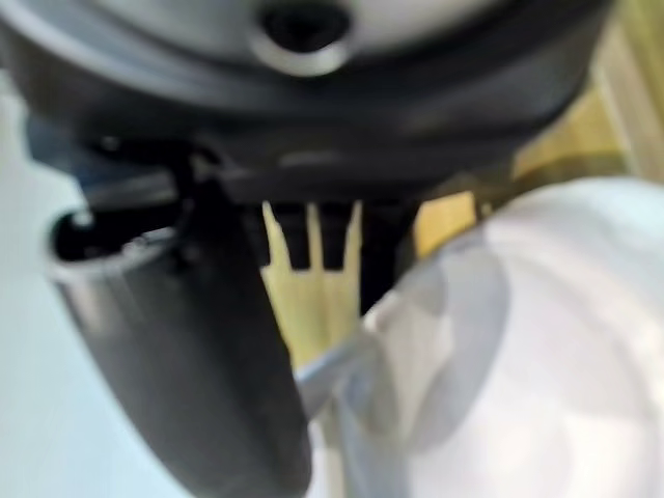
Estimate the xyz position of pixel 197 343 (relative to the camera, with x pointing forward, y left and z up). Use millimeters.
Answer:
(54, 24, -15)

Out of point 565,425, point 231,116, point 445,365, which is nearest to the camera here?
point 231,116

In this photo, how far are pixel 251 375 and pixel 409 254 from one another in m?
0.088

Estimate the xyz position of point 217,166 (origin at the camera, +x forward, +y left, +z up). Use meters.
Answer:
(0.056, 0.021, 0.016)

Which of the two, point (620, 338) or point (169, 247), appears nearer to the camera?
point (169, 247)

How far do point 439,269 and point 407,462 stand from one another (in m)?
0.057

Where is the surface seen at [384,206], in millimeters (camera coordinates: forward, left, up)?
(102, -17, 17)

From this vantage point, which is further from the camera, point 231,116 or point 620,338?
point 620,338

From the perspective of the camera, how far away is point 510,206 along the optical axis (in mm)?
111

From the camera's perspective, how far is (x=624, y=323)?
94 mm

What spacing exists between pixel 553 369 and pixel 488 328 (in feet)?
0.065

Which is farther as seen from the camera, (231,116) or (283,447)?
(283,447)

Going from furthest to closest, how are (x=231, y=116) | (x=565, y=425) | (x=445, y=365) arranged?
1. (x=445, y=365)
2. (x=565, y=425)
3. (x=231, y=116)

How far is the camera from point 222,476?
0.217ft

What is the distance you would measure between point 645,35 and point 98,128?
146mm

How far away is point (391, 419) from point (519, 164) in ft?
0.321

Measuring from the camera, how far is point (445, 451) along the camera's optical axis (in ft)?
0.279

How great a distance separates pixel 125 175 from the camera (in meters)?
0.051

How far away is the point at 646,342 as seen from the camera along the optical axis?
8.9 cm

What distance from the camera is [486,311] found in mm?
97

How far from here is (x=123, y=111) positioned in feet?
0.143

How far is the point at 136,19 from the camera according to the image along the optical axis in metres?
0.036

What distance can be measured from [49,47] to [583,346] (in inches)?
5.16
